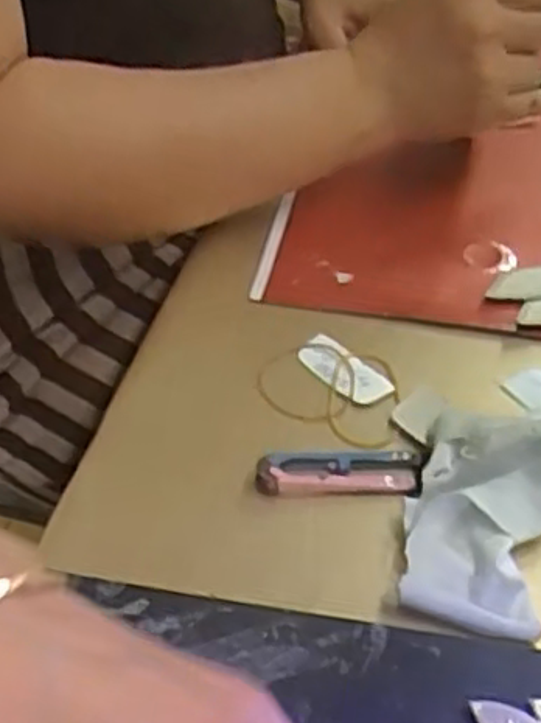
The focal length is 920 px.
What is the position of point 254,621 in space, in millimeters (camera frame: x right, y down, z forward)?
(-6, 95, 335)

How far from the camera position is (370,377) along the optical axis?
1.449ft

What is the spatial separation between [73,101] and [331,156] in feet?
0.429

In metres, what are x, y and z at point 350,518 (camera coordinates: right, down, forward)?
(0.034, 0.067, 0.391)

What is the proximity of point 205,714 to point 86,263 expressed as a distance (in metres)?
0.400

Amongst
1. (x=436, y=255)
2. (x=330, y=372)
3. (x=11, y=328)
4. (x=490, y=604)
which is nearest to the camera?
(x=490, y=604)

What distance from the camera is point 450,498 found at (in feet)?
1.239

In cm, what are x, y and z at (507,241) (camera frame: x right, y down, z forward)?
(13.2, -6.6, 51.1)

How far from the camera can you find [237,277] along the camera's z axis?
49.8 centimetres

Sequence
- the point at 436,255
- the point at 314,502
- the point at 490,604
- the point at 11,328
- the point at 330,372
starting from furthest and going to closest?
the point at 11,328
the point at 436,255
the point at 330,372
the point at 314,502
the point at 490,604

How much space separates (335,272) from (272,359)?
0.232 feet

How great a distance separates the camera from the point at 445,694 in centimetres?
30.9

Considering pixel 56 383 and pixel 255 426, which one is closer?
pixel 255 426

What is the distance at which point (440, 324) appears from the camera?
46.8 centimetres

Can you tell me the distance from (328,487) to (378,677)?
0.326 feet

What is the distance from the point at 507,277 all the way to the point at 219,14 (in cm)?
26.4

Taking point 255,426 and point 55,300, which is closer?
point 255,426

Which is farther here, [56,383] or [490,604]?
[56,383]

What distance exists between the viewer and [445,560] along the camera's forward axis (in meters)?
0.366

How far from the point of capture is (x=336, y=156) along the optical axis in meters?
0.480

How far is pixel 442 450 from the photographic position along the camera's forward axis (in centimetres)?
39.0

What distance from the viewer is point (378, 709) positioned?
30.8 cm

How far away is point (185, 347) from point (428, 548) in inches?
6.61
